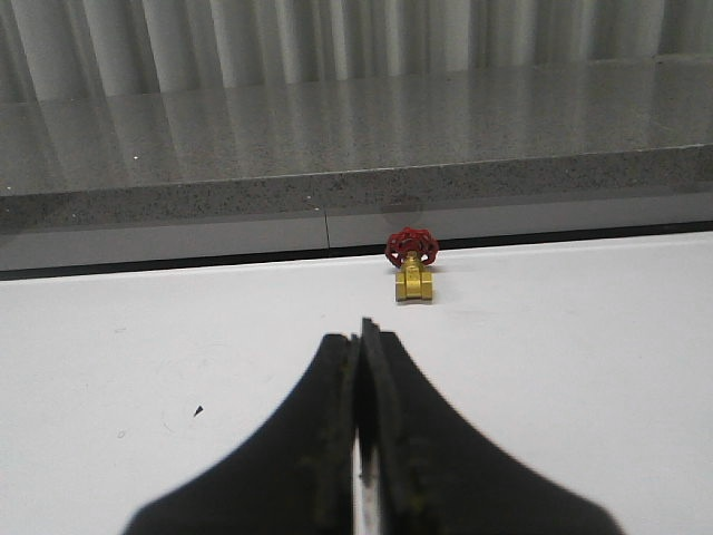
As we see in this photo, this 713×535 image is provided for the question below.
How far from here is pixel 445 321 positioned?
46.7 cm

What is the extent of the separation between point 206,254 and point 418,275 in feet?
0.802

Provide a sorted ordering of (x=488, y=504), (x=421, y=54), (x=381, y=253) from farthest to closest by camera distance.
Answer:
1. (x=421, y=54)
2. (x=381, y=253)
3. (x=488, y=504)

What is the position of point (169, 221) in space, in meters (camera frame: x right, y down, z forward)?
(-0.199, -0.023, 0.581)

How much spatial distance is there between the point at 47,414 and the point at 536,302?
398mm

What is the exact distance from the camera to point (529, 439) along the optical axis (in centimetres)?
34.1

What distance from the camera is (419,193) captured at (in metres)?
0.563

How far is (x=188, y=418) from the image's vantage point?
38.7 cm

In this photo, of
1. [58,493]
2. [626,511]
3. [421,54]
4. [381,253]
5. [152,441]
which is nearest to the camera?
[626,511]

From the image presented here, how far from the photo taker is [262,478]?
0.067m

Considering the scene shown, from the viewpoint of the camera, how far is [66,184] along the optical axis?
589 millimetres

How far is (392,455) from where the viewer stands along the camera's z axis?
0.245 ft

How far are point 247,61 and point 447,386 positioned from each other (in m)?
0.871

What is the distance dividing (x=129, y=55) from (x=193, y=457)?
962 mm

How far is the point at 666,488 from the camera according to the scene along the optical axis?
300 millimetres

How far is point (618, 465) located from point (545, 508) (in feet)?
0.994

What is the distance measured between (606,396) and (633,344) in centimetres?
6.6

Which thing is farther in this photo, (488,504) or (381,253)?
(381,253)

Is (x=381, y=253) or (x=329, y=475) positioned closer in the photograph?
(x=329, y=475)

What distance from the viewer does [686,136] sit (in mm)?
555

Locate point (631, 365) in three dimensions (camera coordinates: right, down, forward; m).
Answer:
(0.196, 0.088, 0.395)

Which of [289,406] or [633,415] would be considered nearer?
[289,406]

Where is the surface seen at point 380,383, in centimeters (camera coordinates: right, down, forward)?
(0.4, 2.5, 9.6)
